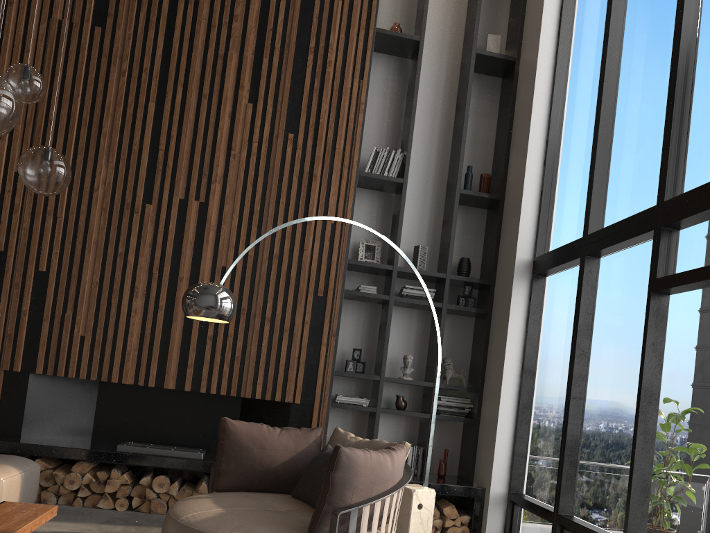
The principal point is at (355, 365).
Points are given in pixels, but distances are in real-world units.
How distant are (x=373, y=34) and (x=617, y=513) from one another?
461 cm

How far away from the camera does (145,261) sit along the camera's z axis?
5097 mm

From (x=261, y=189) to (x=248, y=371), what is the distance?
158 cm

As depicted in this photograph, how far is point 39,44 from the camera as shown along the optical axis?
4990 millimetres

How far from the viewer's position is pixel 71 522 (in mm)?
4338

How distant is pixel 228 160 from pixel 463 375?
2.90 meters

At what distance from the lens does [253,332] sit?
522 cm

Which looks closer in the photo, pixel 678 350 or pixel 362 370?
pixel 362 370

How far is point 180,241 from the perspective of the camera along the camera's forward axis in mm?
5150

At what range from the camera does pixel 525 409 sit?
17.3 feet

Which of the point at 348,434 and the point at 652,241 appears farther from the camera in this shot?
the point at 348,434

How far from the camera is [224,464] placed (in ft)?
13.4

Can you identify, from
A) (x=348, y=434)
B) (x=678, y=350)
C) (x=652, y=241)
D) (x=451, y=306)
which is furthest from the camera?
(x=678, y=350)

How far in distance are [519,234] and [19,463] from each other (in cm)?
439

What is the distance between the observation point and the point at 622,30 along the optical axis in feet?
14.9

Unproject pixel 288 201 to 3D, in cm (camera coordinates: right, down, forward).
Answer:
(-58, -143, 530)

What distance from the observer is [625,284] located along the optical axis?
161 inches

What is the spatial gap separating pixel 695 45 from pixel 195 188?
12.3ft

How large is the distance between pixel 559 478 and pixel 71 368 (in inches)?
155

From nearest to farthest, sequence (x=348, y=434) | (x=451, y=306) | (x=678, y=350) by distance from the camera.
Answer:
(x=348, y=434), (x=451, y=306), (x=678, y=350)

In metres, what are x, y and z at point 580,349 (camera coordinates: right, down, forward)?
(1.65, -0.12, 4.44)

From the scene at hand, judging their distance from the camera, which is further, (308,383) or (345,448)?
(308,383)

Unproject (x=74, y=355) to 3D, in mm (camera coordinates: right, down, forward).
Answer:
(-2297, -80, 4971)
